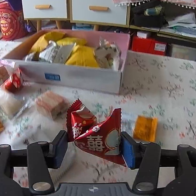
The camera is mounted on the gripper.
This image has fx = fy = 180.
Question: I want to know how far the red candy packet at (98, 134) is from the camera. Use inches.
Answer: The depth is 4.7 inches.

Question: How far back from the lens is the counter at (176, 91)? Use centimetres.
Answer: It's roughly 32.7 centimetres from the lens.

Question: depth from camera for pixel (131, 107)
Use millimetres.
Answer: Its depth is about 289 millimetres.

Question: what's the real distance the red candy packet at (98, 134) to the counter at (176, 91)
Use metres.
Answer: Straight line: 0.262 metres.

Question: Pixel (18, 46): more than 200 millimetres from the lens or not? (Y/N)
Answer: Y

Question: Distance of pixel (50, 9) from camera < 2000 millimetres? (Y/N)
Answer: Y

